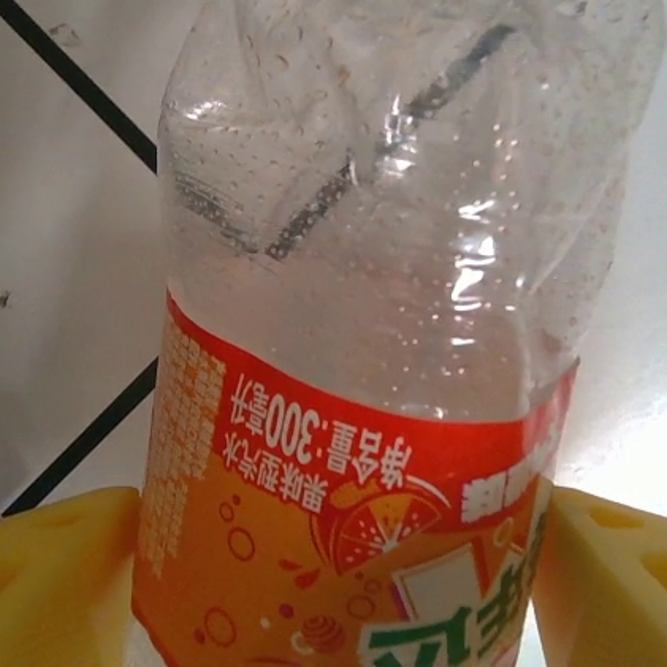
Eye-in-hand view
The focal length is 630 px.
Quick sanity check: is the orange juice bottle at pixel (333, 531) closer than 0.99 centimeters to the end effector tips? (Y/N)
N
